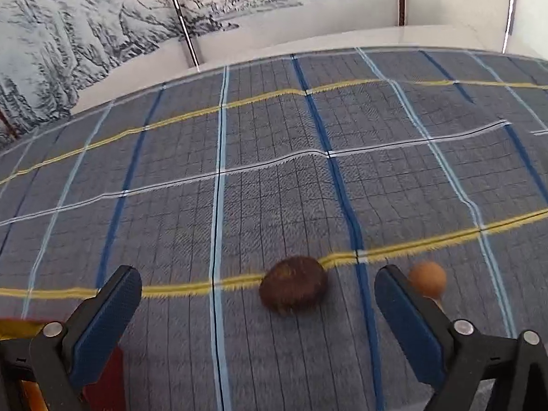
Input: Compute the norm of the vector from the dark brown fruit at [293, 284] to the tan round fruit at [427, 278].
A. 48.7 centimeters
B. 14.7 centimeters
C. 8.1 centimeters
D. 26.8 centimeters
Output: C.
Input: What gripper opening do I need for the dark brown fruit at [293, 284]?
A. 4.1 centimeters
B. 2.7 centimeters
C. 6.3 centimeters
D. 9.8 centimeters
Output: A.
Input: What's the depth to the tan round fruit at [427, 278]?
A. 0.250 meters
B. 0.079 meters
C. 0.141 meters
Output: C.
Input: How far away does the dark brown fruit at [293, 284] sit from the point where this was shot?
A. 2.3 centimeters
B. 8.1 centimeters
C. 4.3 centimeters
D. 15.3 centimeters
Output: D.
